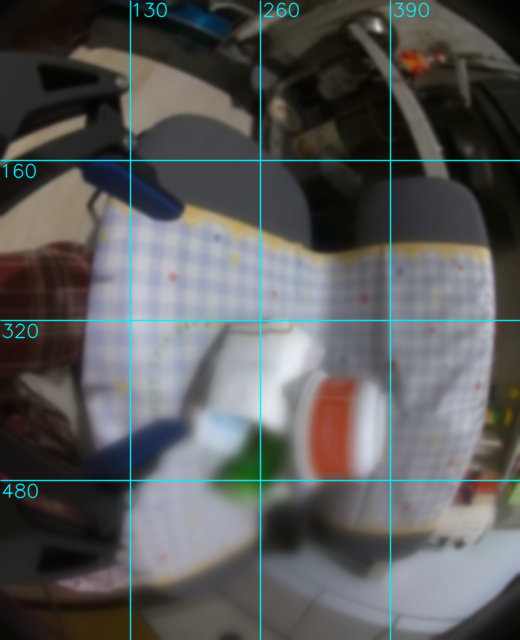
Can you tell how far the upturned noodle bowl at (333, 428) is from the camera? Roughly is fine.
22 cm
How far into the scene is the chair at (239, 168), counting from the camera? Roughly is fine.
31 cm
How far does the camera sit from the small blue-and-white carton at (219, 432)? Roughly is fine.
25 cm
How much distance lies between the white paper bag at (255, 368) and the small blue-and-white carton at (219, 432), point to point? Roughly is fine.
8 cm
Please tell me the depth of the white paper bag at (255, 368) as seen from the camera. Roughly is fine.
24 cm
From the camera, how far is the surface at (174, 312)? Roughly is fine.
25 cm
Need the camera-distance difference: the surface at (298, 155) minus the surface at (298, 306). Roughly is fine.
51 cm
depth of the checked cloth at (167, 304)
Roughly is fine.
25 cm
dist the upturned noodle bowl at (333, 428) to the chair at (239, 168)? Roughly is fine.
36 cm
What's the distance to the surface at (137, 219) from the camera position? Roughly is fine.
22 cm
